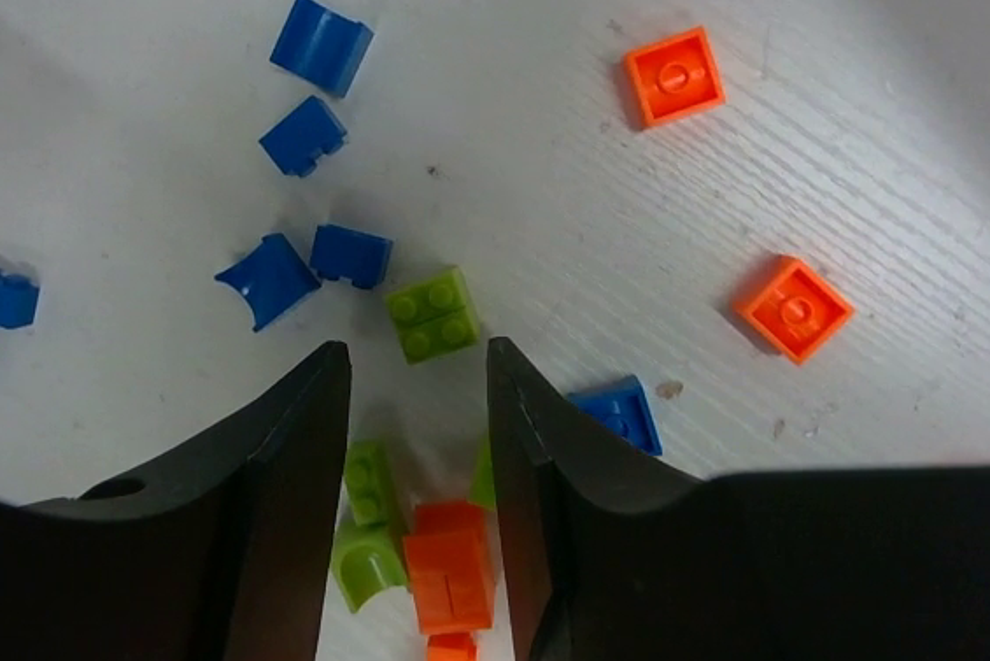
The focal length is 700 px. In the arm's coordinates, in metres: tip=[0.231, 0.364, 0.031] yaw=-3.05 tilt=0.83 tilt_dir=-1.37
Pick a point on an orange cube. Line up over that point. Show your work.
Orange cube: pixel (447, 547)
Where the gripper would land: (417, 354)
Offset right in the image: about 0.006 m
Offset up in the image: about -0.041 m
Image right, in the arm's axes = (cos(yaw), sin(yaw)) = (cos(-3.05), sin(-3.05)) = (-0.996, -0.091)
Image up, in the arm's axes = (-sin(yaw), cos(yaw)) = (0.091, -0.996)
Move = offset right * image right + offset up * image up = 0.006 * (-0.996, -0.091) + (-0.041) * (0.091, -0.996) = (-0.010, 0.040) m
Goal = tip + move = (0.231, 0.364) + (-0.010, 0.040) = (0.221, 0.404) m
Distance to move = sqrt((-0.010)^2 + 0.040^2) = 0.041 m
Lined up before the move (within 0.02 m)? 0.041 >= 0.02, so no
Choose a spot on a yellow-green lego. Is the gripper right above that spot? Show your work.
Yellow-green lego: pixel (365, 561)
Where the gripper would land: (417, 354)
Offset right in the image: about -0.012 m
Offset up in the image: about -0.047 m
Image right, in the arm's axes = (cos(yaw), sin(yaw)) = (cos(-3.05), sin(-3.05)) = (-0.996, -0.091)
Image up, in the arm's axes = (-sin(yaw), cos(yaw)) = (0.091, -0.996)
Move = offset right * image right + offset up * image up = -0.012 * (-0.996, -0.091) + (-0.047) * (0.091, -0.996) = (0.008, 0.048) m
Goal = tip + move = (0.231, 0.364) + (0.008, 0.048) = (0.239, 0.412) m
Distance to move = sqrt(0.008^2 + 0.048^2) = 0.049 m
Lined up (within 0.02 m)? 0.049 >= 0.02, so no
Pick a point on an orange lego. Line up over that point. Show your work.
Orange lego: pixel (673, 74)
Where the gripper would land: (417, 354)
Offset right in the image: about 0.052 m
Offset up in the image: about 0.056 m
Image right, in the arm's axes = (cos(yaw), sin(yaw)) = (cos(-3.05), sin(-3.05)) = (-0.996, -0.091)
Image up, in the arm's axes = (-sin(yaw), cos(yaw)) = (0.091, -0.996)
Move = offset right * image right + offset up * image up = 0.052 * (-0.996, -0.091) + 0.056 * (0.091, -0.996) = (-0.047, -0.061) m
Goal = tip + move = (0.231, 0.364) + (-0.047, -0.061) = (0.184, 0.303) m
Distance to move = sqrt((-0.047)^2 + (-0.061)^2) = 0.077 m
Lined up before the move (within 0.02 m)? 0.077 >= 0.02, so no
